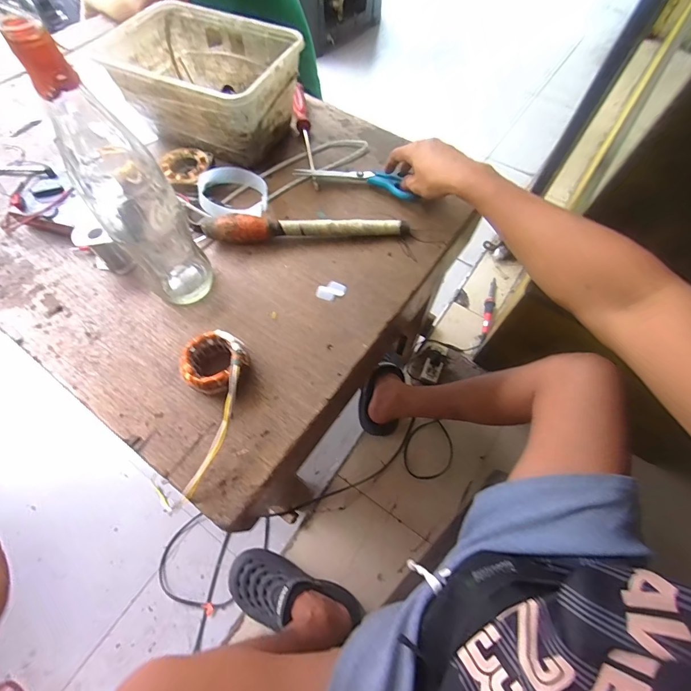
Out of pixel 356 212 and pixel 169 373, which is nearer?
pixel 169 373

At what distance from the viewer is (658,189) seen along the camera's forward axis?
448mm

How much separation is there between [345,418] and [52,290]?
0.77 m

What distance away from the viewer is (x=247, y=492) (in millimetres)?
377

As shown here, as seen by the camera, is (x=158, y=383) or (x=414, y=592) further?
(x=414, y=592)

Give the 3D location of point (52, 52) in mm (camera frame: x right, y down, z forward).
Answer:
(-205, -205, 246)

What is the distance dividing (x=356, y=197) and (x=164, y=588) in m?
1.02

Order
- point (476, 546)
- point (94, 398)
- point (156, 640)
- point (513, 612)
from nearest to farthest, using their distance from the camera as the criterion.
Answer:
1. point (513, 612)
2. point (94, 398)
3. point (476, 546)
4. point (156, 640)

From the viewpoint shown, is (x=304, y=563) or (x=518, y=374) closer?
(x=518, y=374)

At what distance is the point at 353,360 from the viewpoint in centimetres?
44.5

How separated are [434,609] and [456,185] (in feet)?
1.68

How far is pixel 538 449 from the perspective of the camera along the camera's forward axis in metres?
0.57

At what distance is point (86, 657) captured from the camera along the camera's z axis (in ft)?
2.74

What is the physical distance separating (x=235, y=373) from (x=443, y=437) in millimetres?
633

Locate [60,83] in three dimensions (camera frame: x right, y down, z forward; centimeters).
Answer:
(-20.6, -18.9, 25.4)

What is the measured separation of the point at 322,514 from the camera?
814 mm

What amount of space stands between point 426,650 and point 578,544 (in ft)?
0.76

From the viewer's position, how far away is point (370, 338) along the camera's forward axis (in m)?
0.46

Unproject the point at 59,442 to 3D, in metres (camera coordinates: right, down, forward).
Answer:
(-0.852, 0.289, 1.049)

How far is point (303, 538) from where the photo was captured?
785 mm

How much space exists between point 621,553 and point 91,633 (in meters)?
1.14

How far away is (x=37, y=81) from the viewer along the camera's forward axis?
250 mm

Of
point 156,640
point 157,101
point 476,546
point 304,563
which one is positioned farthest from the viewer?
point 156,640
